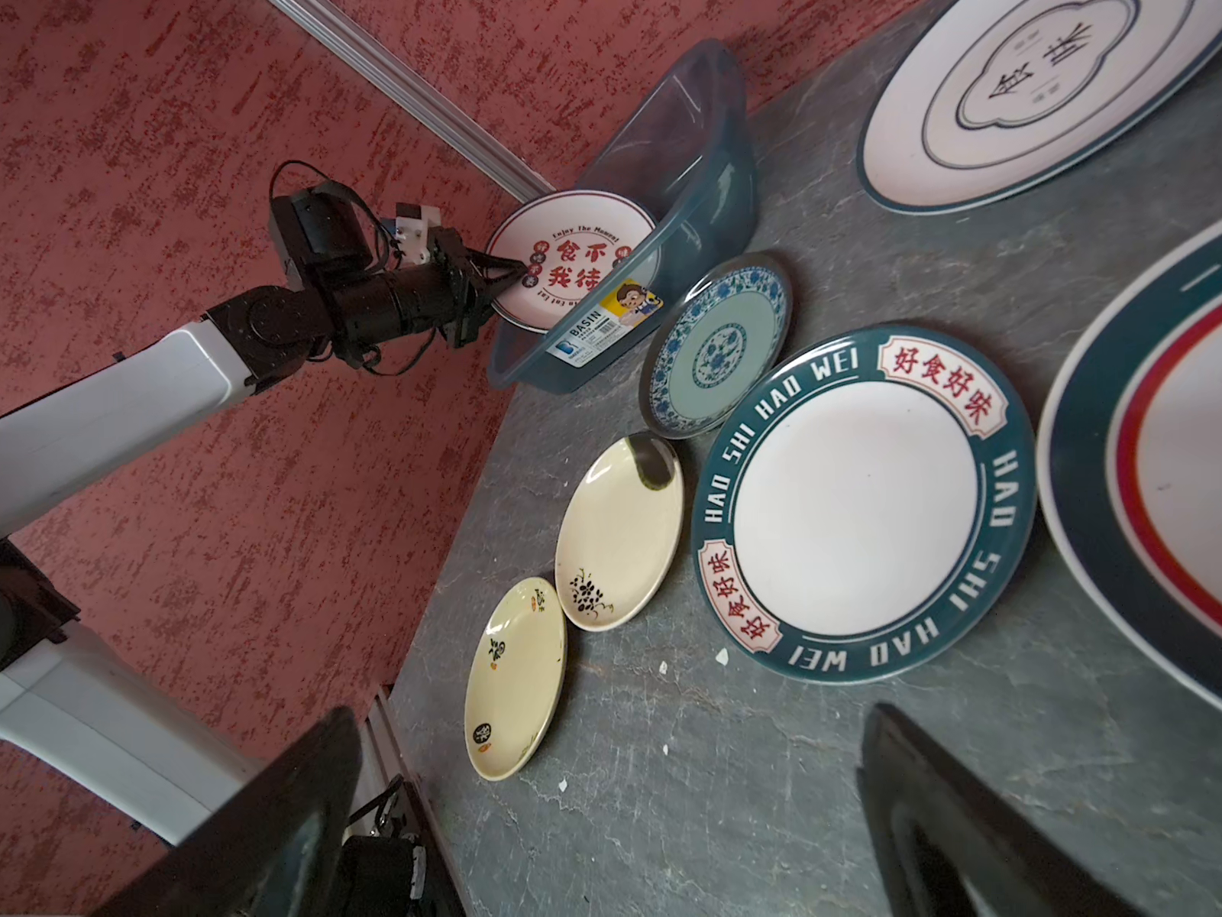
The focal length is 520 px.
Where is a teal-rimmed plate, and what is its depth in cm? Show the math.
Pixel: (863, 510)
Endpoints: (702, 587), (1029, 424)
Span in pixels = √((1029 - 702)² + (587 - 424)²) = 365 px
Actual span ≈ 17.4 cm
Distance = focal length · actual span / span in pixels = 520 · 17.4 / 365 = 24.8 cm
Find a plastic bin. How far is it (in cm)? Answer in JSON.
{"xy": [674, 160], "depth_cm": 56.1}
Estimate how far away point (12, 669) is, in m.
0.300
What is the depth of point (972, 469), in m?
0.227
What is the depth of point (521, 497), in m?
0.602
